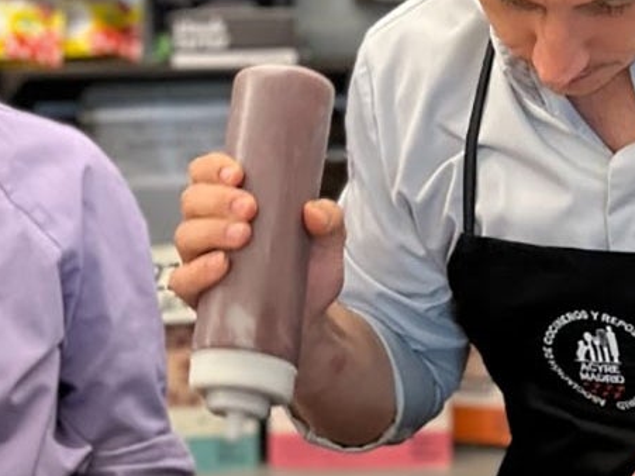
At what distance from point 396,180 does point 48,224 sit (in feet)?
1.36

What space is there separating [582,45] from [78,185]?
2.58ft

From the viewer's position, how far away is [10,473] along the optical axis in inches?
77.0

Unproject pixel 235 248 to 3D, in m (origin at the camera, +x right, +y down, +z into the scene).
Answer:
(-0.06, 0.01, 1.35)

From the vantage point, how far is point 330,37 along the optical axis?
359 centimetres

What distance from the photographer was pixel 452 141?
1.95 meters

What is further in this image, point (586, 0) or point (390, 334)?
point (390, 334)

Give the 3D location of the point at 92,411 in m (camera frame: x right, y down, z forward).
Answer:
(-0.27, 0.21, 2.08)

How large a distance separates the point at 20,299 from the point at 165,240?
1.36m

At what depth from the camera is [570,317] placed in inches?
72.0

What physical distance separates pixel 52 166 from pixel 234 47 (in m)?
1.30

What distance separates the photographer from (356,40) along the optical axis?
3.59 m

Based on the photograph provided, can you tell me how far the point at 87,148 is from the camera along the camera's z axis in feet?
6.98

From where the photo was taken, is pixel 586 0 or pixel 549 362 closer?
pixel 586 0

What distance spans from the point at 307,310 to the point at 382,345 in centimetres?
26

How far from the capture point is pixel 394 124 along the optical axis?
1.99 m

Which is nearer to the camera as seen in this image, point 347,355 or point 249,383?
point 249,383

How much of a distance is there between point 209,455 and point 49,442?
1059 mm

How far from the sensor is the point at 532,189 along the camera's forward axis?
1.87m

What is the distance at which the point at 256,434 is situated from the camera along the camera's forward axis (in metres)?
3.07

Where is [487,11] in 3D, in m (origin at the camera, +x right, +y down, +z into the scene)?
(0.16, -0.21, 1.57)
